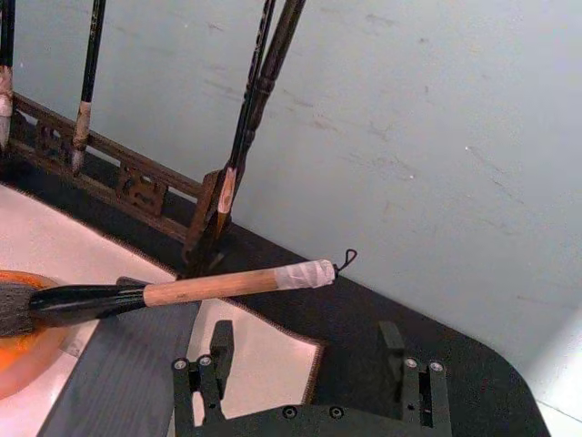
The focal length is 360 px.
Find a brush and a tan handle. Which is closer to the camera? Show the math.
Brush: at (27, 309), depth ≈ 22.9 cm
Tan handle: at (314, 273), depth ≈ 20.5 cm
Comparison: 20.5 < 22.9
Closer: tan handle
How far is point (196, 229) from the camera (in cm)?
30.4
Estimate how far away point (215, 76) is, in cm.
43.8
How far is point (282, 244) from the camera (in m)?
0.494
